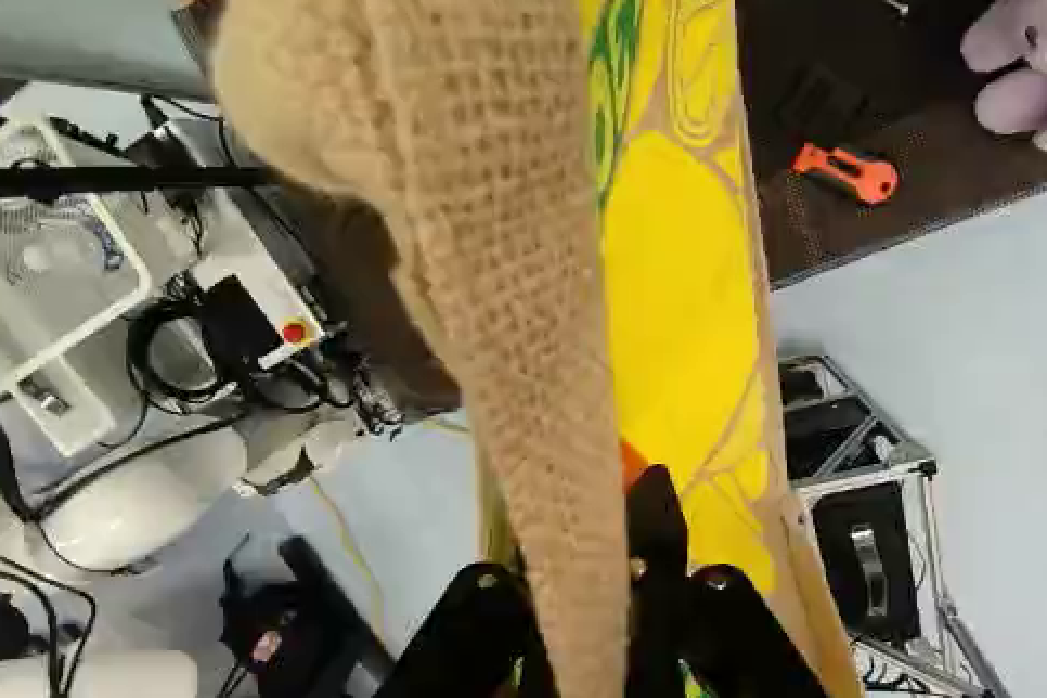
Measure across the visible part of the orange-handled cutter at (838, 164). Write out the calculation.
Real span ≈ 9.9 cm
Opposite edges: (803, 148), (894, 190)
Span in pixels = √((894 − 803)² + (190 − 148)²) = 100 px
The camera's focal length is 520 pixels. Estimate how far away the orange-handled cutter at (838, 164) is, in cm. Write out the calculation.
Depth = focal length × real span ÷ span in pixels = 520 × 9.9 ÷ 100 = 51.5 cm
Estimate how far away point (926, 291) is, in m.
1.14
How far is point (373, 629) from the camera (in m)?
1.62
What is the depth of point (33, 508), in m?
0.53
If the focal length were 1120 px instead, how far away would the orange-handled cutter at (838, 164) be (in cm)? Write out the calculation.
Depth = focal length × real span ÷ span in pixels = 1120 × 9.9 ÷ 100 = 110.9 cm
